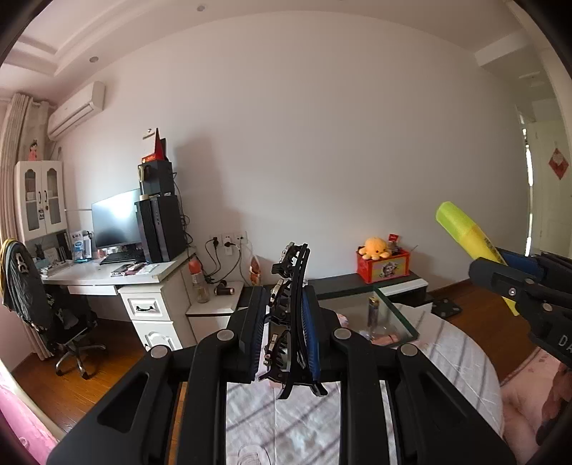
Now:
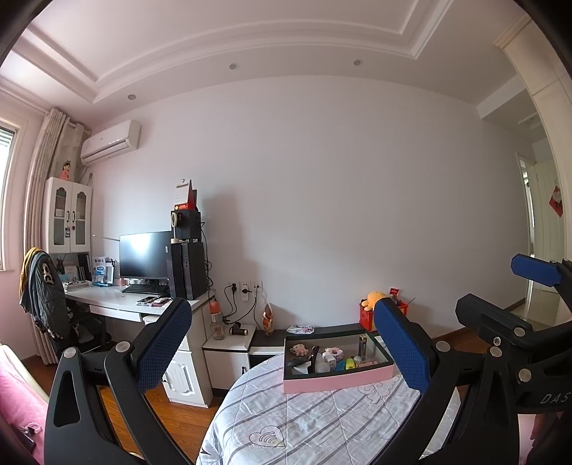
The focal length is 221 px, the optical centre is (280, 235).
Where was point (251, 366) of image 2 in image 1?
hidden
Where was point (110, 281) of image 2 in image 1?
[89, 255]
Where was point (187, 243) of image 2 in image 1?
[157, 197]
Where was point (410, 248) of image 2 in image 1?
[409, 189]
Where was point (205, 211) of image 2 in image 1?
[177, 161]
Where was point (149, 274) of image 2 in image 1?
[124, 239]
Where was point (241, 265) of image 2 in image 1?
[221, 216]
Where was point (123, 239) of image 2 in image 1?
[94, 207]
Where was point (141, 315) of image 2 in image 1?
[116, 287]
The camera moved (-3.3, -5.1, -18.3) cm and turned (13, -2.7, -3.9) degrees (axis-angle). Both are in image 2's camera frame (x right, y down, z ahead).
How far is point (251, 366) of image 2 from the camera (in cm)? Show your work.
In image 1: hidden, so can't triangulate
Depth by eye ≈ 122.4 cm
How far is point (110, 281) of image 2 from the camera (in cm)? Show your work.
In image 1: (89, 255)
Lens distortion: too large to triangulate
Depth by eye ≈ 158.3 cm
